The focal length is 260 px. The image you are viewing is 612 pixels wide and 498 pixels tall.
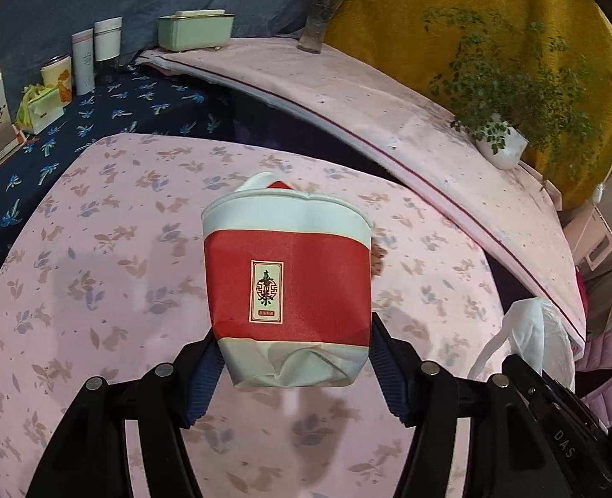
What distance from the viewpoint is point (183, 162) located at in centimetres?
29.9

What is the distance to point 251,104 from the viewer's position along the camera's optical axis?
0.567 m

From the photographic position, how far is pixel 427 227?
0.345 m

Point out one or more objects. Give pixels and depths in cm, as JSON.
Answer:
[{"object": "crushed paper cup", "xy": [287, 288], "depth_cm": 10.4}]

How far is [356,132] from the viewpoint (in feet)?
1.272

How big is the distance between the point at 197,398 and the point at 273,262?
0.203 feet

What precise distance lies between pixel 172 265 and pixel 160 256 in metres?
0.017

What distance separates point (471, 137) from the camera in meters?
0.654

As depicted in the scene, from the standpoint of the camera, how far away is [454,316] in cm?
26.4

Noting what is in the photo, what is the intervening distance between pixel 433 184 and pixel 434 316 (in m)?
0.218

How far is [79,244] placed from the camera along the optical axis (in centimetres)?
19.4

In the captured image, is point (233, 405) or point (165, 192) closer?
point (233, 405)

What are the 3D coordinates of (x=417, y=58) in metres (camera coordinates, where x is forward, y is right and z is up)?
(0.720, 0.431, 0.718)

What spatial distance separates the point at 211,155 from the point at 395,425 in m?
0.374

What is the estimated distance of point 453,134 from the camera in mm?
592

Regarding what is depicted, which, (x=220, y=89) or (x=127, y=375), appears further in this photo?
(x=220, y=89)

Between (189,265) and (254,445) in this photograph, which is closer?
(254,445)

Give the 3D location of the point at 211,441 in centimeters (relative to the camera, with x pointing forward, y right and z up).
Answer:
(13.9, -6.7, -13.9)
